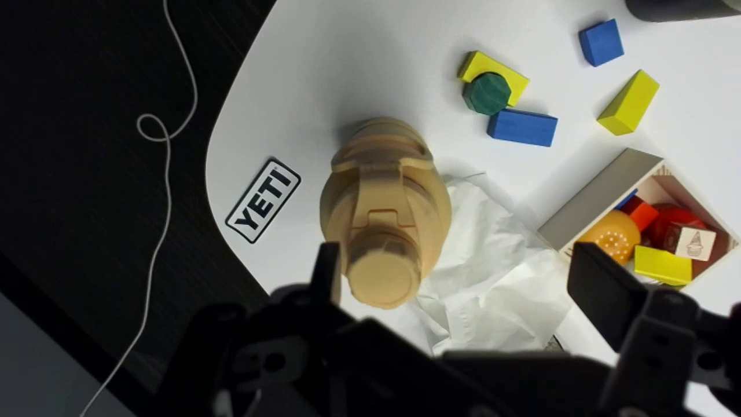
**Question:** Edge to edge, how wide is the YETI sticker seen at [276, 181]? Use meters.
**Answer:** 0.042 m

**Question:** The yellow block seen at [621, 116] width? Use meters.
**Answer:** 0.032 m

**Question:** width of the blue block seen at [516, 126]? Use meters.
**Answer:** 0.030 m

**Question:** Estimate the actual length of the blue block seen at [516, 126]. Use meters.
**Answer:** 0.064 m

